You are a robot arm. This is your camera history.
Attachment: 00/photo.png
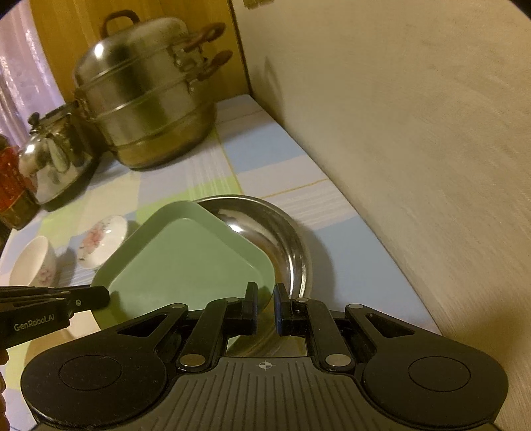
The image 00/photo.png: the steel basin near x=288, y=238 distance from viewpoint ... 0.238 meters
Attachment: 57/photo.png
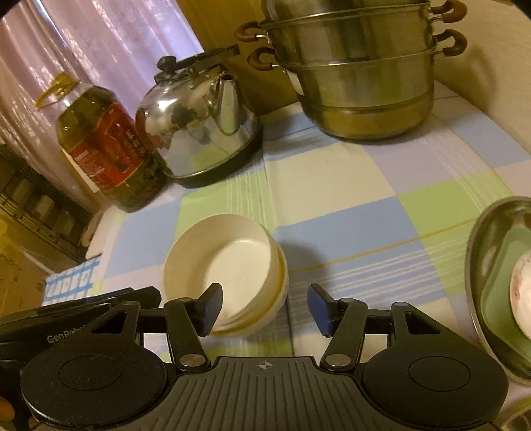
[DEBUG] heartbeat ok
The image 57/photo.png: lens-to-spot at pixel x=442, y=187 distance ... 0.264 meters
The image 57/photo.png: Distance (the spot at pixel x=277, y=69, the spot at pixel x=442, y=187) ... 0.410 meters
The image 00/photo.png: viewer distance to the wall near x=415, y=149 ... 0.157 meters
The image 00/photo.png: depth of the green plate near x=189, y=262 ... 0.182 meters
